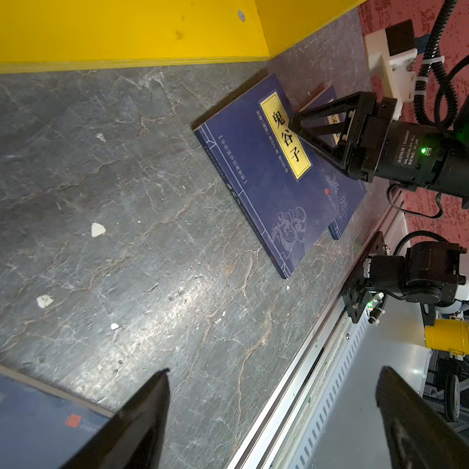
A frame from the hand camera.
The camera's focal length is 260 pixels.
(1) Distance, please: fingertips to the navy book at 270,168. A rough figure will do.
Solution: 24 cm
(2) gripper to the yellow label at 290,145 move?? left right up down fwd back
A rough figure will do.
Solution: 2 cm right / 3 cm up / 27 cm forward
